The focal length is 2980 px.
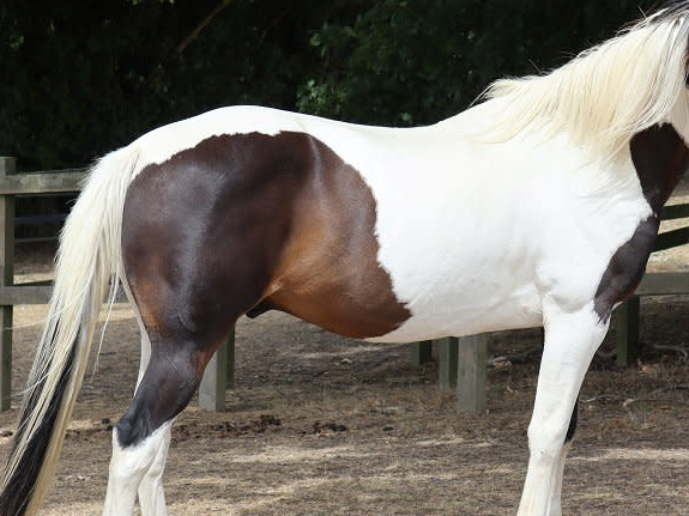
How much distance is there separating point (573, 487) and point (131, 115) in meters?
37.6

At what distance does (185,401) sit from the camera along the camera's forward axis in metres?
9.51

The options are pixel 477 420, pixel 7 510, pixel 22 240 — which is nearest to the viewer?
pixel 7 510

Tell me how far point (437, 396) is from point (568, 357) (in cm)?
891

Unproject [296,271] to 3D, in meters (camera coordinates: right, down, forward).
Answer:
(-0.16, 0.04, 10.02)

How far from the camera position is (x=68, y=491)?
14065 millimetres

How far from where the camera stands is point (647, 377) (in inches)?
797

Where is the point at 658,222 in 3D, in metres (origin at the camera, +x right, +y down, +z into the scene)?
(1.14, -0.13, 10.79)

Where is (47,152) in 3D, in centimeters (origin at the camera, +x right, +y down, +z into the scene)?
(-484, -172, 4862)

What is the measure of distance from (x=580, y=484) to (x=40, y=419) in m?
4.87

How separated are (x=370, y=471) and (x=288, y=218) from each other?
5.08 m

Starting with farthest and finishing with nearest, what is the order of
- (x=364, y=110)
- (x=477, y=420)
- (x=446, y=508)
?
(x=364, y=110) → (x=477, y=420) → (x=446, y=508)

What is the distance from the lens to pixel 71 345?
9.67 metres

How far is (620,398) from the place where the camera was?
18988 mm

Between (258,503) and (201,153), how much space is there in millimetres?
3895

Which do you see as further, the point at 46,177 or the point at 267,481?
the point at 46,177

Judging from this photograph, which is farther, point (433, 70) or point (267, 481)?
point (433, 70)

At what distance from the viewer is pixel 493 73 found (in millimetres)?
20172

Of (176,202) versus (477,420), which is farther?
(477,420)

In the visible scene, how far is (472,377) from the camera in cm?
1802

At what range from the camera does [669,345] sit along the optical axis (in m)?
22.2

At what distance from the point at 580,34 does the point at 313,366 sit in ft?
13.6

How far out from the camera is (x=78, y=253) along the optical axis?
9736 mm
